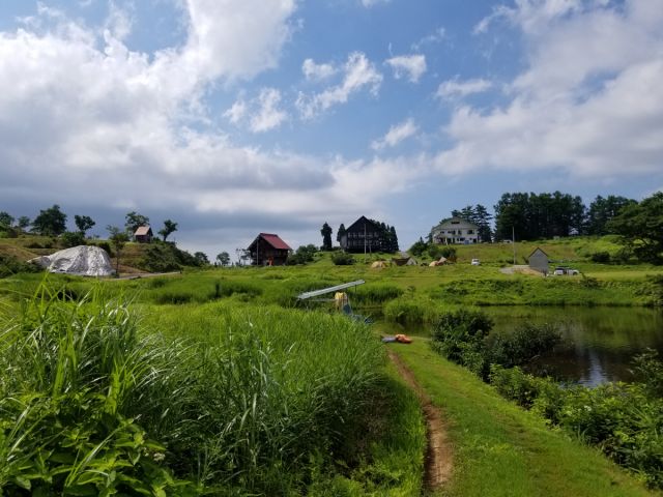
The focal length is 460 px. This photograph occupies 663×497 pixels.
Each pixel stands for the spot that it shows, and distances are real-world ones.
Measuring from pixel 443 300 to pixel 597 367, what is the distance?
1942cm

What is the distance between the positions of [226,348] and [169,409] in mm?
1641

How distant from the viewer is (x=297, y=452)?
5406 millimetres

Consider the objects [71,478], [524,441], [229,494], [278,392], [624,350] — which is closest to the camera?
[71,478]

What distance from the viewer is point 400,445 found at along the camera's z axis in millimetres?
6277

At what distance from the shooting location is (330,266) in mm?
61812

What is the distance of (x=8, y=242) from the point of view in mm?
50594

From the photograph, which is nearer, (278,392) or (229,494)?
(229,494)

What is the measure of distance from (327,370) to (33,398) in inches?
147

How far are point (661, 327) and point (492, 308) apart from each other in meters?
11.3

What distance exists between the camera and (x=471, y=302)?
3672 centimetres

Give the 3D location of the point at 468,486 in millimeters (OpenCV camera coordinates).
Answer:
(1635, 2833, 5520)

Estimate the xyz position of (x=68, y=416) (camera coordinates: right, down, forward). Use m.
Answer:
(-1.93, 1.23, 3.40)

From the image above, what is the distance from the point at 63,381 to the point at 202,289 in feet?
79.2

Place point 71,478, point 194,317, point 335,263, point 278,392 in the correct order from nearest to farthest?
point 71,478 < point 278,392 < point 194,317 < point 335,263

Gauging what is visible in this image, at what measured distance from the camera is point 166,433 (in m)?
4.01

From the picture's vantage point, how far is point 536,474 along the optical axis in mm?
5930

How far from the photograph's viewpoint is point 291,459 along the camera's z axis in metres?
5.23

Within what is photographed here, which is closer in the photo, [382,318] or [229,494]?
[229,494]

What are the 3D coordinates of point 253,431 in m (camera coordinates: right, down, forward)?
(-0.77, 1.79, 4.54)

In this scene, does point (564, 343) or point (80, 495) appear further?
point (564, 343)

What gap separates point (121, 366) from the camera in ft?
12.3

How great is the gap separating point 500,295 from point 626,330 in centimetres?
1417
